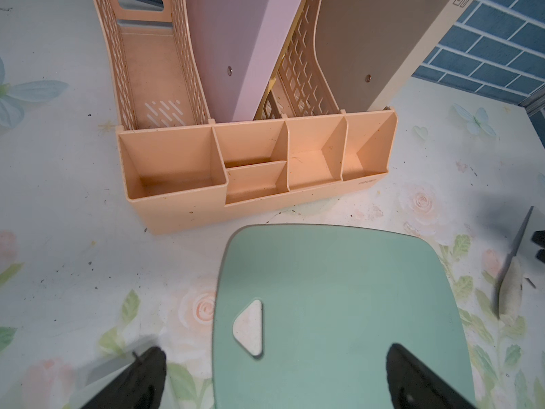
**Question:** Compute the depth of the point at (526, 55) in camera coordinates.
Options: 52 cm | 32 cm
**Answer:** 52 cm

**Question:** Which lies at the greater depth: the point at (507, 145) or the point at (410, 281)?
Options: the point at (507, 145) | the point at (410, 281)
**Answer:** the point at (507, 145)

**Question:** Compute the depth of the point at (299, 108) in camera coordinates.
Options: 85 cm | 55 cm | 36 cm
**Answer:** 36 cm

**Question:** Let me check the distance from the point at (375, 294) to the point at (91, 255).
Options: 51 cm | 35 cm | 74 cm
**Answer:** 35 cm

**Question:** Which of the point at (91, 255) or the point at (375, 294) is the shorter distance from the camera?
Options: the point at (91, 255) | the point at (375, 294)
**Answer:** the point at (91, 255)

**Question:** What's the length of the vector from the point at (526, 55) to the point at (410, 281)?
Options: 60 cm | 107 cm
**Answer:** 60 cm

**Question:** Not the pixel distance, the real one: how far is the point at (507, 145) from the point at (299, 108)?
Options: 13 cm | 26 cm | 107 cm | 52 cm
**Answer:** 52 cm

